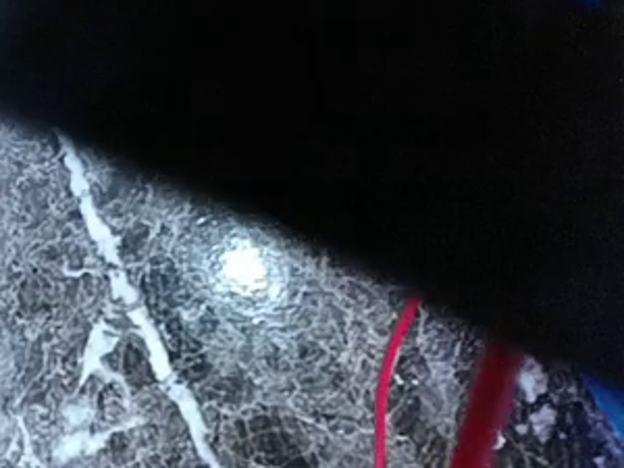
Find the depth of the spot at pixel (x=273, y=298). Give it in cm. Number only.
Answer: 21.4
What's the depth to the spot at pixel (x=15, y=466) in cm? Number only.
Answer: 18.2
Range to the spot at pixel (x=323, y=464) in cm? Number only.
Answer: 19.3
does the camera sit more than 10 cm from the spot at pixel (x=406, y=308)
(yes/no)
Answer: Yes.
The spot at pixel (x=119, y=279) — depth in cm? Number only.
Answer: 21.2
